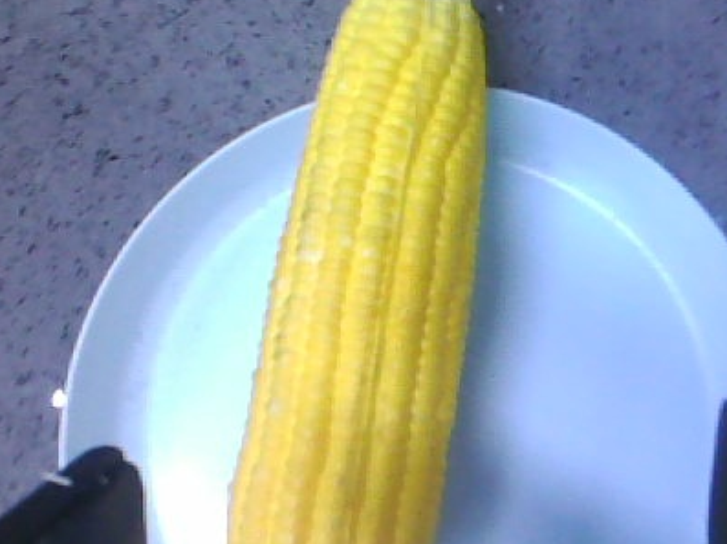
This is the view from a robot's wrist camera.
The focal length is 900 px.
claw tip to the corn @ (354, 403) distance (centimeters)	8
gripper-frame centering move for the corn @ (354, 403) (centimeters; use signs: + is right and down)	-2, 3
